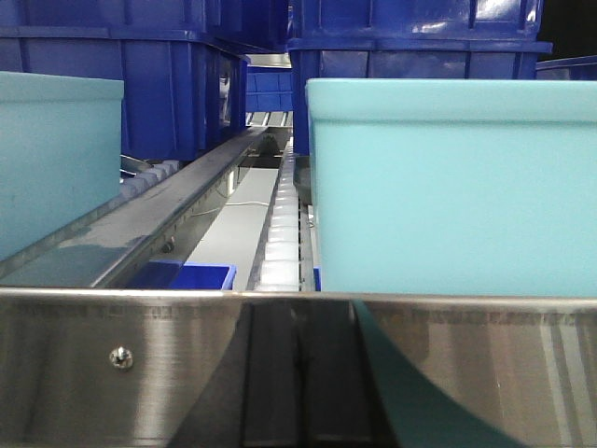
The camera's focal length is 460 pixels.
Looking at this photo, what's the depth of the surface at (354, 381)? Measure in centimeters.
8.7

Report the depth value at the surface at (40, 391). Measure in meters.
0.195

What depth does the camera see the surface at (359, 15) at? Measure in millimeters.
613

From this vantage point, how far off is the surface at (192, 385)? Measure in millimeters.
200

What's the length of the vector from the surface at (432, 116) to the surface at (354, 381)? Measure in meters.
0.143

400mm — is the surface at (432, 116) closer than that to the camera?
Yes.

